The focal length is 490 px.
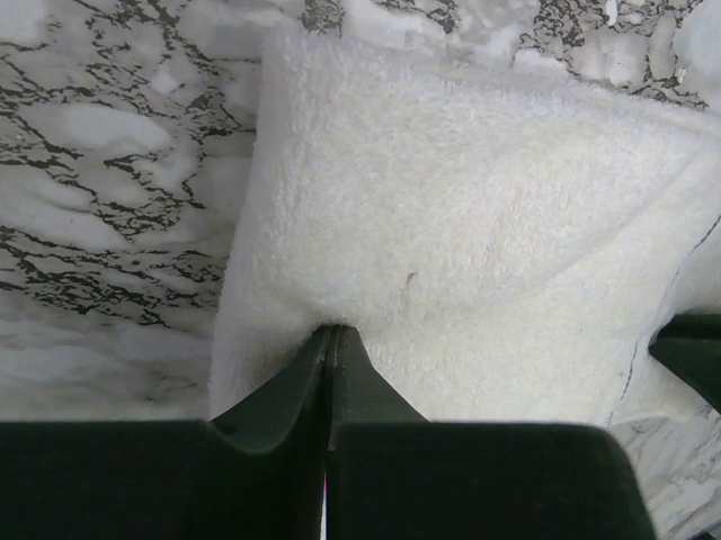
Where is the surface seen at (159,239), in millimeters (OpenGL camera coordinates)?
(-48, 7, -117)

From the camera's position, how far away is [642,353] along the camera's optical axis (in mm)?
255

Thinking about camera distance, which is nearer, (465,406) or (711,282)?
(465,406)

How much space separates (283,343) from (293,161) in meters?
0.053

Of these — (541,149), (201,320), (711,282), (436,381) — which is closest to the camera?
(201,320)

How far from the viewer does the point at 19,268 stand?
10.4 cm

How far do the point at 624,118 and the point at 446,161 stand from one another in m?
0.078

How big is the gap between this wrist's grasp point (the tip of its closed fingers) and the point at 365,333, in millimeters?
14

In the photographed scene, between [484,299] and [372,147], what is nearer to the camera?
[372,147]

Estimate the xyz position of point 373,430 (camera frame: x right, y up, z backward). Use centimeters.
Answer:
(0.1, -1.1, -3.4)

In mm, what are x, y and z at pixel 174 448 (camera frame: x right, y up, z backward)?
(-13, -12, -33)

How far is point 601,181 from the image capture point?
0.183m

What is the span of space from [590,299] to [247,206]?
0.160 m

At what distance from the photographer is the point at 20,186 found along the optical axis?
3.88 inches

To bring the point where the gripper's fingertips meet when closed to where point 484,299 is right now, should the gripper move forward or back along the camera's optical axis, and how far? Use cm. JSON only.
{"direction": "forward", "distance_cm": 3.1}

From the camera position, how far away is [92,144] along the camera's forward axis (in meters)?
0.102

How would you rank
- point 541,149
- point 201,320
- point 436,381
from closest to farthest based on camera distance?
point 201,320
point 541,149
point 436,381

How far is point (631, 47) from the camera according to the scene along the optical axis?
174 mm

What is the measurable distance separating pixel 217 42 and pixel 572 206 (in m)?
0.136

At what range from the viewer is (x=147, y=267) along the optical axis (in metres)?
0.118

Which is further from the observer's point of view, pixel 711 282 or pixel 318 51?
pixel 711 282

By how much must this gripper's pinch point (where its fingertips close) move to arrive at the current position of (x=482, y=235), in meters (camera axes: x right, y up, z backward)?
(0.050, 0.032, -0.017)

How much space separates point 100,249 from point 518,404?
185 millimetres

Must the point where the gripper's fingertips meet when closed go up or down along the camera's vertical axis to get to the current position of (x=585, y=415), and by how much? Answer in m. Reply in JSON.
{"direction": "down", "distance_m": 0.056}

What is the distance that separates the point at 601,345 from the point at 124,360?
0.683 feet

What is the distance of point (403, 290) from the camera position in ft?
0.521

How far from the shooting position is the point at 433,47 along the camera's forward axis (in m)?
0.134
